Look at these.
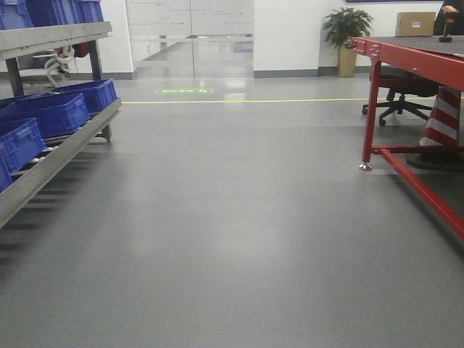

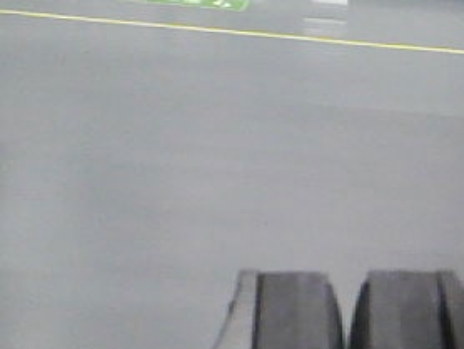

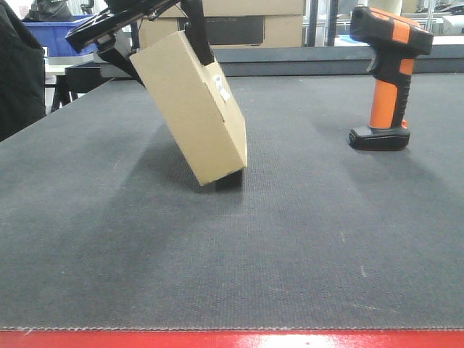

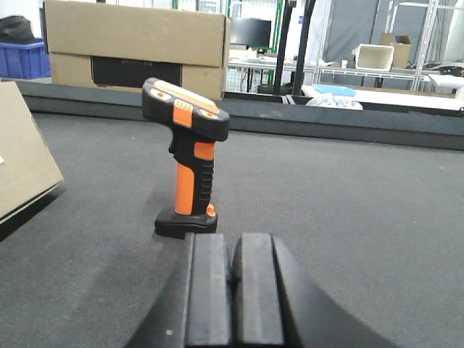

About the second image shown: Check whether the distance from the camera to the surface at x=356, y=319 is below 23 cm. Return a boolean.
True

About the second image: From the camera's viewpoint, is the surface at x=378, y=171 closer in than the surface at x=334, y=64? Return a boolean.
True

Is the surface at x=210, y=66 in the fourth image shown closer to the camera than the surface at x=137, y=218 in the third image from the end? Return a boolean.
True

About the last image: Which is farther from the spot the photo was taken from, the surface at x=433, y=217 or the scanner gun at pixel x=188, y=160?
The surface at x=433, y=217.

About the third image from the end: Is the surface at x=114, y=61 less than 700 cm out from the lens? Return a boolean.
True

